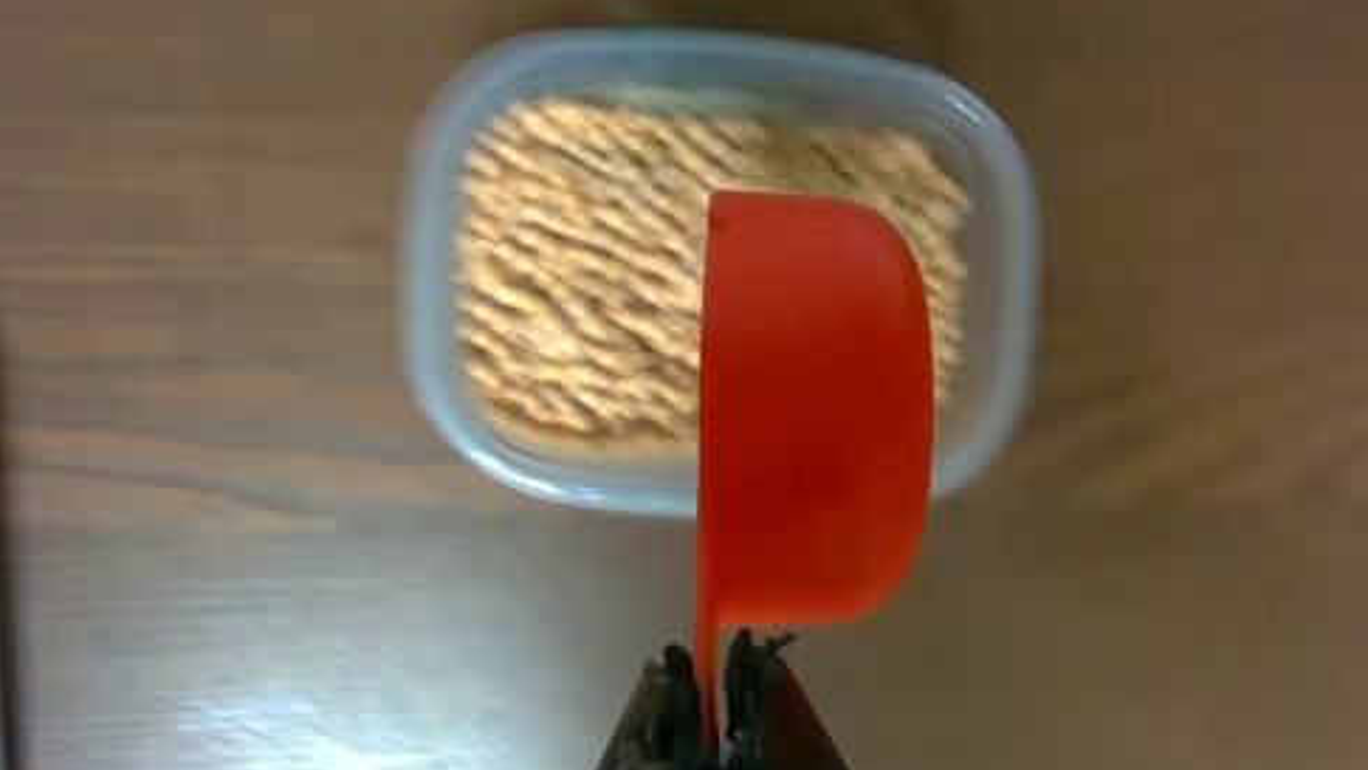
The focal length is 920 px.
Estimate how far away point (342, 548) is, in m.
0.296
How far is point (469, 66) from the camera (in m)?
0.288
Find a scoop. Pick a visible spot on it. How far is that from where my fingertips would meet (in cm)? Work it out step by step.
Where the fingertips would meet: at (685, 740), depth ≈ 9.5 cm
Scoop: at (819, 368), depth ≈ 9.8 cm
Forward = object depth − fingertip depth = 9.8 − 9.5 = 0.3 cm
Right of the fingertips ≈ 1.4 cm
Down from the fingertips ≈ -3.9 cm
Straight-line distance = √(forward² + right² + down²) = √(0.3² + 1.4² + (-3.9)²) = 4.2 cm
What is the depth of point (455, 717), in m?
0.307
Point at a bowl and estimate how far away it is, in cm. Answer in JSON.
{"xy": [805, 83], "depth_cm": 23.6}
